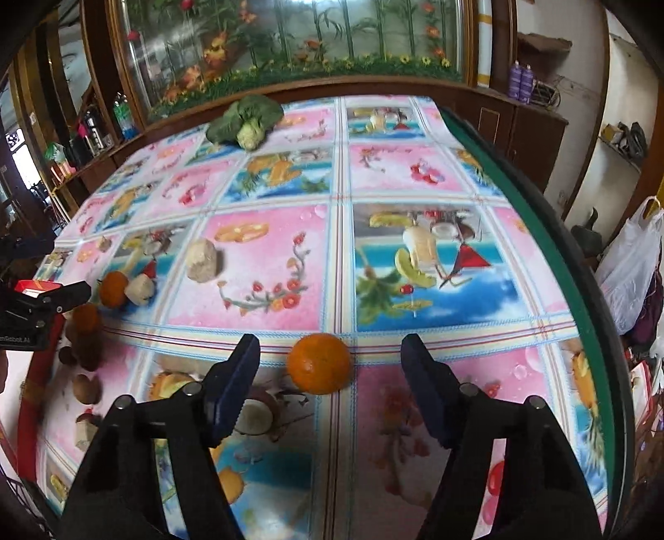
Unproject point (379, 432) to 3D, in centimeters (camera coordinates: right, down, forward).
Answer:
(2.5, 7.9, 10.8)

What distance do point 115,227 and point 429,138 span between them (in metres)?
0.486

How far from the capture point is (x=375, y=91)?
94.3 cm

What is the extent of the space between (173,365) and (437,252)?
20.3 centimetres

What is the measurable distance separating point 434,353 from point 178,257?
0.715 feet

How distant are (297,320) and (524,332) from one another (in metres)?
0.151

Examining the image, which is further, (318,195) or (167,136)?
(167,136)

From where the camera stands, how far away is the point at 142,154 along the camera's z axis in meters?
0.467

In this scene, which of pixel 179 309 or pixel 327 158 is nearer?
pixel 179 309

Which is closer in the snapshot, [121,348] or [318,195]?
[121,348]

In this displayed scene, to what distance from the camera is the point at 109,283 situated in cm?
16.0

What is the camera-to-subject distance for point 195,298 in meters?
0.172

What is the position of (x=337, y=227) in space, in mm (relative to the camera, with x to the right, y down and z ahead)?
(7, -38, 208)

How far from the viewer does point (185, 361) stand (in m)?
0.140

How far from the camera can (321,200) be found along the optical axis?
0.235m

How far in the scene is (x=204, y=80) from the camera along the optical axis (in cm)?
90.3

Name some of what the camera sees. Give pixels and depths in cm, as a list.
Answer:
- lone orange (319, 364): 11.2 cm
- leafy green vegetable (246, 118): 33.2 cm
- tablecloth (415, 175): 25.7 cm

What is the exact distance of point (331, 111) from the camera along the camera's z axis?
0.400 m
